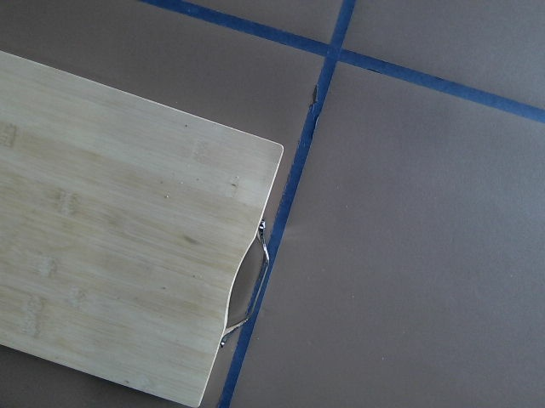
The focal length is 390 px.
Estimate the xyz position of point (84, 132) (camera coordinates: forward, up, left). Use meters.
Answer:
(0.322, 0.058, 0.155)

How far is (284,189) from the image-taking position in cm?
33.6

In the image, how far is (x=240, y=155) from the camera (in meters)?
0.323

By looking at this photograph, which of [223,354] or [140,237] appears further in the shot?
[223,354]

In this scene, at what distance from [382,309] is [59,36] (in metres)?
0.360

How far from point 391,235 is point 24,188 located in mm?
311

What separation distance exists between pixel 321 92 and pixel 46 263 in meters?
0.271

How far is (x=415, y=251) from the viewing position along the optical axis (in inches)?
13.46

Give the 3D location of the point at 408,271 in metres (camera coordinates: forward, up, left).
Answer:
(0.344, -0.060, -0.118)

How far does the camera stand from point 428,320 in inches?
13.70

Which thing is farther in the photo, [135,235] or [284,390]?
[284,390]

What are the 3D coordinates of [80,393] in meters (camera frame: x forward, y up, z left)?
(0.352, -0.172, 0.173)

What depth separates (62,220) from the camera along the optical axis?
12.86 inches

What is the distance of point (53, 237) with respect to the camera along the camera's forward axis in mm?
328

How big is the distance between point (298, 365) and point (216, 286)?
10.5 cm

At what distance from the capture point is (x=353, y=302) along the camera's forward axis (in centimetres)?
34.6

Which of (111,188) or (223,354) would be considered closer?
(111,188)

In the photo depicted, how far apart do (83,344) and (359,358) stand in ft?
0.791

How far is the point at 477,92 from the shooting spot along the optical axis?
0.329m

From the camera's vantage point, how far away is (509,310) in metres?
0.347

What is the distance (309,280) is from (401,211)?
0.327 feet
